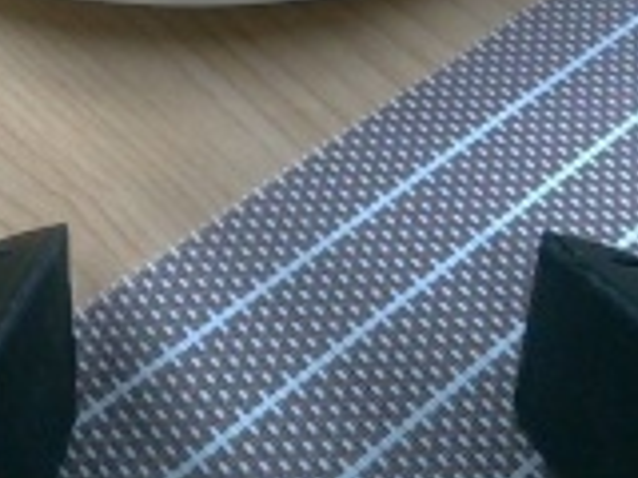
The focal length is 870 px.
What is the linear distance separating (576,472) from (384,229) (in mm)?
46

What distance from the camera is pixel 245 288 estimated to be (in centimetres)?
11.5

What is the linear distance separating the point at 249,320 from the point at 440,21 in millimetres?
63

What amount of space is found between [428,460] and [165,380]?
0.110 ft

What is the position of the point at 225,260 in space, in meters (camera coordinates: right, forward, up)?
(-0.013, 0.117, -0.003)

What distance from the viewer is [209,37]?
0.453ft

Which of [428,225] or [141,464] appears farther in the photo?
[428,225]

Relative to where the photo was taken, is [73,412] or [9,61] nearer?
[73,412]

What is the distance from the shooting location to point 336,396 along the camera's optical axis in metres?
0.108

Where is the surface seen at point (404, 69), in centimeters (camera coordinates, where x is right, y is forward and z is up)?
(1.3, 13.9, 2.6)

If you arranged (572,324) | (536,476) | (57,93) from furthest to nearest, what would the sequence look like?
(57,93) > (536,476) > (572,324)

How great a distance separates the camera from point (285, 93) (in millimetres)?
134

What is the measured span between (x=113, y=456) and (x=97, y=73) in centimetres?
6.1

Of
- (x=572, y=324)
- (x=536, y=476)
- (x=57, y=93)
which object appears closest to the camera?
(x=572, y=324)

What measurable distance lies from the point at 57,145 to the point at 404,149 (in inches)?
2.00

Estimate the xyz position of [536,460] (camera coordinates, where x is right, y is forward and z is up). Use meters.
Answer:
(0.026, 0.107, -0.027)

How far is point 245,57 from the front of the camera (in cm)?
13.6

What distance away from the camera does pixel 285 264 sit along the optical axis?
0.117 metres

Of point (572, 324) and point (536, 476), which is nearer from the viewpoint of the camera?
point (572, 324)

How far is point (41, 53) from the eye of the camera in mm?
133

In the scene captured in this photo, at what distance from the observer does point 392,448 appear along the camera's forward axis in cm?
10.6

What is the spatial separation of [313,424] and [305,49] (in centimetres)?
6.2

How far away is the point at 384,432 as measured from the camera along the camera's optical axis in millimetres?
107
